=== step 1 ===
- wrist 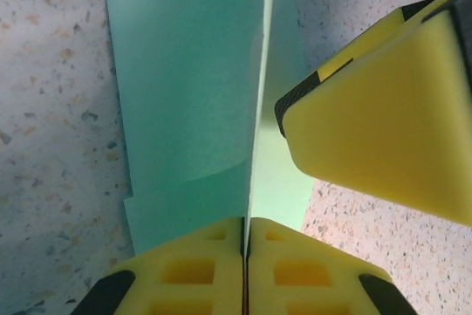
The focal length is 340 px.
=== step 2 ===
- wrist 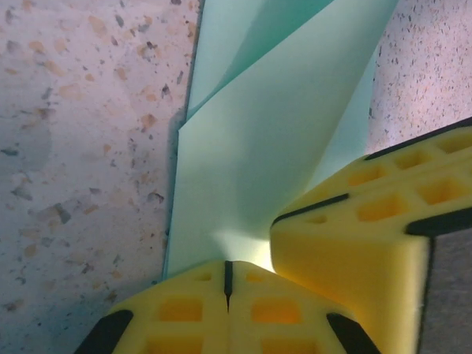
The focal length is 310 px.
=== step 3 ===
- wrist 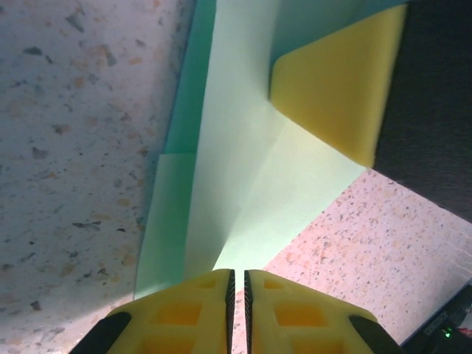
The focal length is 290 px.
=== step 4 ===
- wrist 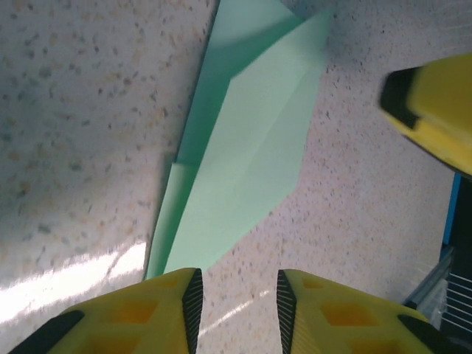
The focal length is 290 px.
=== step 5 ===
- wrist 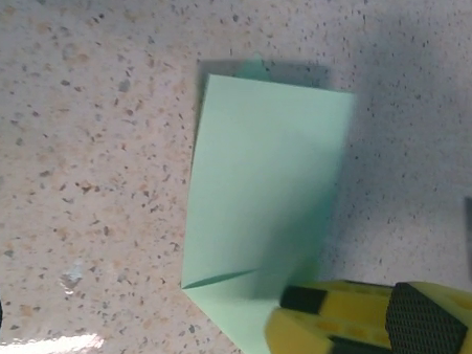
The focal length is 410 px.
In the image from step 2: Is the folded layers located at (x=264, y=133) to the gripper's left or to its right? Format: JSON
{"result": "right"}
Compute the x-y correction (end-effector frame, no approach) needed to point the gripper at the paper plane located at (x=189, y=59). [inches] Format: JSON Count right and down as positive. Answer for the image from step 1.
{"right_in": -0.9, "down_in": -1.3}
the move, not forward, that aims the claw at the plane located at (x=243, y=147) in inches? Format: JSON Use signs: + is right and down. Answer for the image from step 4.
{"right_in": 0.1, "down_in": -0.4}
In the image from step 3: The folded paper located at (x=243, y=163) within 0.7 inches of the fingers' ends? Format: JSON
{"result": false}
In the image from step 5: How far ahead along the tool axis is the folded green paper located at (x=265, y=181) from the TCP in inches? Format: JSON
{"result_in": 4.4}
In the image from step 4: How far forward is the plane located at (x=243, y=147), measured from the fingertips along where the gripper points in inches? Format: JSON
{"result_in": 3.6}
